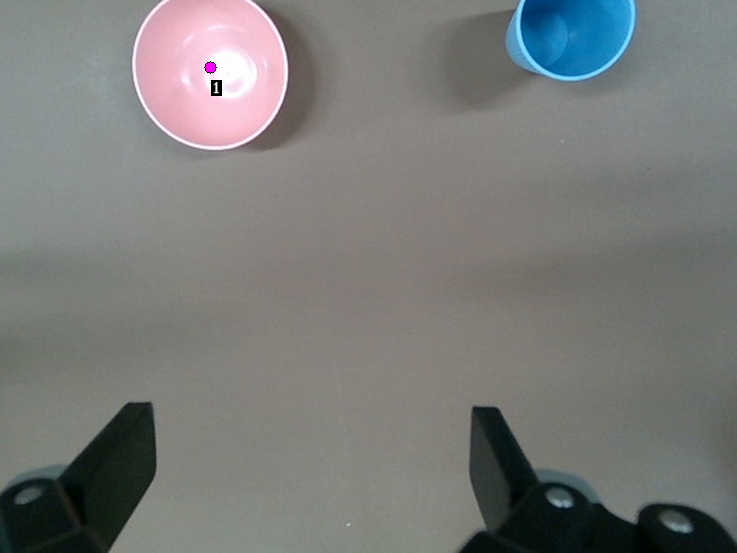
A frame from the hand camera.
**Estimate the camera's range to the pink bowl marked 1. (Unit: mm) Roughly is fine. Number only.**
498

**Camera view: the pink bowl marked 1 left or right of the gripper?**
left

